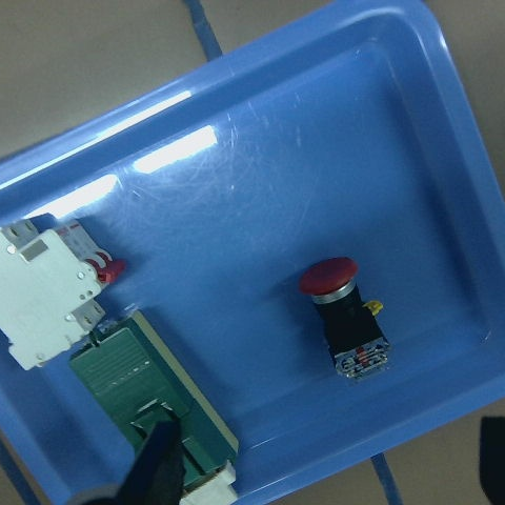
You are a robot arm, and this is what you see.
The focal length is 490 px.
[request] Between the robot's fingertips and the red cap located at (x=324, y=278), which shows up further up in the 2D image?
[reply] the red cap located at (x=324, y=278)
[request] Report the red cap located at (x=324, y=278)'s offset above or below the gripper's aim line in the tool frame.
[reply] up: 2.8 centimeters
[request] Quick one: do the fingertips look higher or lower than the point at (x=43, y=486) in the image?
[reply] higher
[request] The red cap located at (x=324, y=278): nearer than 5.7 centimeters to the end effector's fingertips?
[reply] no
